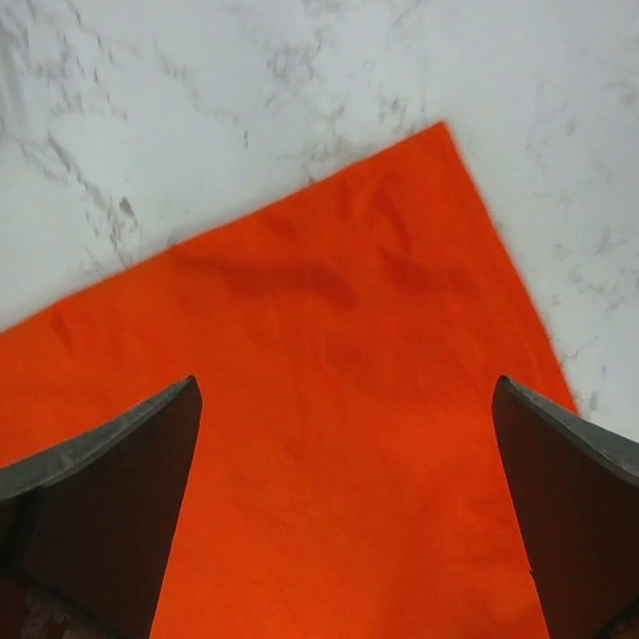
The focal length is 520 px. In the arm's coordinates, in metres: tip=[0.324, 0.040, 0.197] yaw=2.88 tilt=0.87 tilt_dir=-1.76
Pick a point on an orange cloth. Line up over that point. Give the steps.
Orange cloth: at (349, 320)
Spot straight below the gripper: (371, 352)
Offset right in the picture ≈ -0.014 m
Offset up in the picture ≈ 0.021 m
Picture right, in the arm's axes = (cos(yaw), sin(yaw)) = (cos(2.88), sin(2.88)) = (-0.966, 0.259)
Picture up, in the arm's axes = (-sin(yaw), cos(yaw)) = (-0.259, -0.966)
Move = offset right * picture right + offset up * picture up = -0.014 * (-0.966, 0.259) + 0.021 * (-0.259, -0.966) = (0.008, -0.024) m
Goal = tip + move = (0.324, 0.040) + (0.008, -0.024) = (0.332, 0.016) m
Length of the move = sqrt(0.008^2 + (-0.024)^2) = 0.025 m
Lined up to begin with (within 0.02 m)? 0.025 >= 0.02, so no
